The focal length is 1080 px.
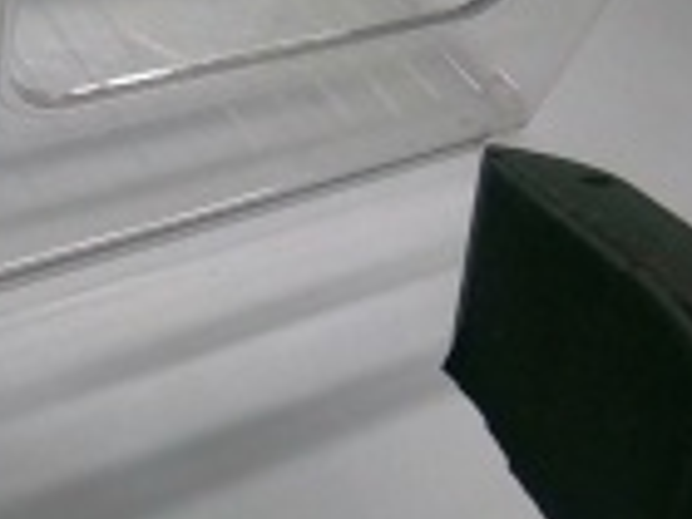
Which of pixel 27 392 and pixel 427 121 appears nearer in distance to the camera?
pixel 27 392

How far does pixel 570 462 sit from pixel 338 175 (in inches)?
4.09

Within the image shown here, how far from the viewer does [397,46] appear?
0.225 meters

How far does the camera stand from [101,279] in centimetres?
16.6

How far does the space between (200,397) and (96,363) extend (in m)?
0.016

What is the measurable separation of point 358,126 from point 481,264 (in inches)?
3.87

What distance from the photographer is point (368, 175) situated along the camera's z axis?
20.2cm

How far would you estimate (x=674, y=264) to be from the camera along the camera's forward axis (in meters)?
0.095

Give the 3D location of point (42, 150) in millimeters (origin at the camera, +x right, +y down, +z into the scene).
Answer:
(-51, -19, 177)

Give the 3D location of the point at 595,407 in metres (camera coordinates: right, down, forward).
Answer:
(0.021, 0.013, 0.098)

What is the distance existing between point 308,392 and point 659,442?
0.083 m

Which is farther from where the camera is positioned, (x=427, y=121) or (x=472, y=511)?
(x=427, y=121)

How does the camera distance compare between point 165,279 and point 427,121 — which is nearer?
point 165,279

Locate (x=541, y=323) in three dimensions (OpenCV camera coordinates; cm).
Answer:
(1.7, 0.6, 10.5)

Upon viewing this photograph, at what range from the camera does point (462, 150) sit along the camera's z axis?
0.216m

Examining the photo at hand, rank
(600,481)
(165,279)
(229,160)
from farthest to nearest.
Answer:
(229,160)
(165,279)
(600,481)

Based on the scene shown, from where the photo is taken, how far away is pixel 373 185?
200 mm

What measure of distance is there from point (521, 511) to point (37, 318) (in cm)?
7.8

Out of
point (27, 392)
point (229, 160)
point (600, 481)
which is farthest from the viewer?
point (229, 160)

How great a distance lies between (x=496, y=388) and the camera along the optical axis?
0.112 metres

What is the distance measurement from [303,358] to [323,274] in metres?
0.018

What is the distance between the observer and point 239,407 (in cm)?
16.1

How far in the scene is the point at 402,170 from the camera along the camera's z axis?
8.09 inches
